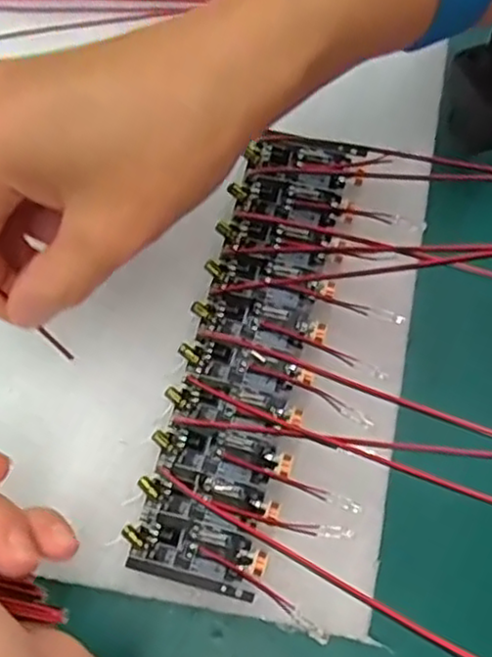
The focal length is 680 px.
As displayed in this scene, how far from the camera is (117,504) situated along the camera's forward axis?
0.219 meters

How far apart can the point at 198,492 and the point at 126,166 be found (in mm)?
104

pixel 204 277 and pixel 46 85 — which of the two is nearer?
pixel 46 85

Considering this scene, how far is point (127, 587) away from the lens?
21.2 cm

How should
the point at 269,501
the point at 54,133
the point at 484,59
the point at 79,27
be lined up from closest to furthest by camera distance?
the point at 54,133
the point at 269,501
the point at 484,59
the point at 79,27

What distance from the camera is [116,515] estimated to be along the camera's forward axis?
0.217 meters

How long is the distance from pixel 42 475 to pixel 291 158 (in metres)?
0.144

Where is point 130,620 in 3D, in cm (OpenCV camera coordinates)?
(-3.8, 9.5, 21.6)

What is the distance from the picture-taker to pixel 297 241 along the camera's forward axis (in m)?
0.248

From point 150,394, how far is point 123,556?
5.4 centimetres

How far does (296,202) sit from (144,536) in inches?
5.06

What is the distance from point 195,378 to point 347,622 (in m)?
0.093

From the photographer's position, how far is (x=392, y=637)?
211 mm

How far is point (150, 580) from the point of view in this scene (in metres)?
0.212

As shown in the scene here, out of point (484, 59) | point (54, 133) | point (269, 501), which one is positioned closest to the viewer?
point (54, 133)

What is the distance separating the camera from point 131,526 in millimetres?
213

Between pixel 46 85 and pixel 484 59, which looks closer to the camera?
pixel 46 85

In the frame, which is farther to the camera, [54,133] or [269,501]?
[269,501]

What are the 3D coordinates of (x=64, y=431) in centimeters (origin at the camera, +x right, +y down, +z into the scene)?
(-6.1, 3.5, 22.8)

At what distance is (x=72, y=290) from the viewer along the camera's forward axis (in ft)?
0.640

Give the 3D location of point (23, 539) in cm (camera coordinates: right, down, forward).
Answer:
(-5.7, 5.4, 17.2)

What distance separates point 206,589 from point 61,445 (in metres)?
0.068

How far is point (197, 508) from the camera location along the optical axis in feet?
0.712
